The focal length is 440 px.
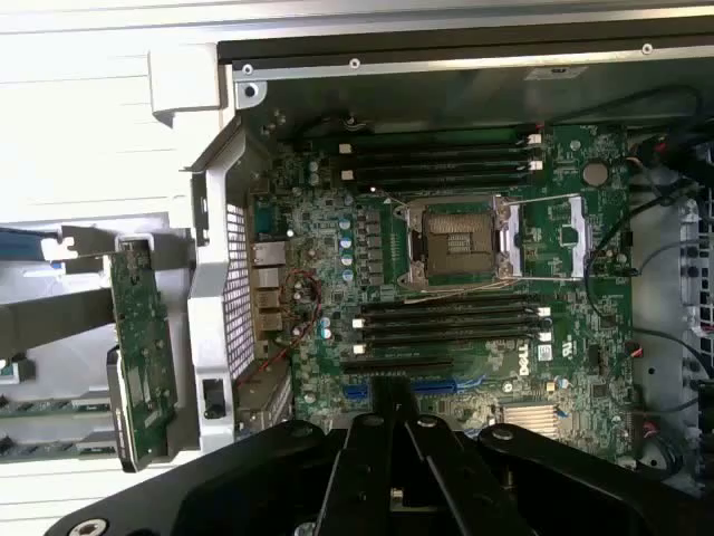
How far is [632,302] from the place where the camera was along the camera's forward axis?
0.360 metres

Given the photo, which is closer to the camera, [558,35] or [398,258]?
[558,35]

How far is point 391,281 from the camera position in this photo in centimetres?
35.8

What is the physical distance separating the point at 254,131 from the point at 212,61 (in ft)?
0.155

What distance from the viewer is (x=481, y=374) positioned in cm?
36.0

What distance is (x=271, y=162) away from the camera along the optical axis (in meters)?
0.359

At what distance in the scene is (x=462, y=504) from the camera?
0.074 m

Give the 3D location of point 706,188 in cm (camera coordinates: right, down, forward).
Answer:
(28.3, -6.9, 35.0)

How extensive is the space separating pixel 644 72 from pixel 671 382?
276mm

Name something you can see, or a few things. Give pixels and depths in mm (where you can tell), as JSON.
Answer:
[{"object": "motherboard", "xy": [469, 345], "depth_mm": 361}, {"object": "perforated metal wall", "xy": [232, 281]}, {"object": "gpu", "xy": [143, 357], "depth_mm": 321}, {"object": "empty CPU socket", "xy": [456, 240], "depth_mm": 355}]

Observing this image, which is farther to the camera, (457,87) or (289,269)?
(289,269)

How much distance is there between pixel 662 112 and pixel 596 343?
0.185 m

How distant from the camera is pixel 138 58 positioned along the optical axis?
36.7cm

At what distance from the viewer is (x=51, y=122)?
1.219 feet

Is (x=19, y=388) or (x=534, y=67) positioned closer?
(x=534, y=67)

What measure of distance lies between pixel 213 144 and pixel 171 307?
208 mm

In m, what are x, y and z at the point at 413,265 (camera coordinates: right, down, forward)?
(0.046, -0.006, 0.354)

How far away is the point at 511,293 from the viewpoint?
1.171ft
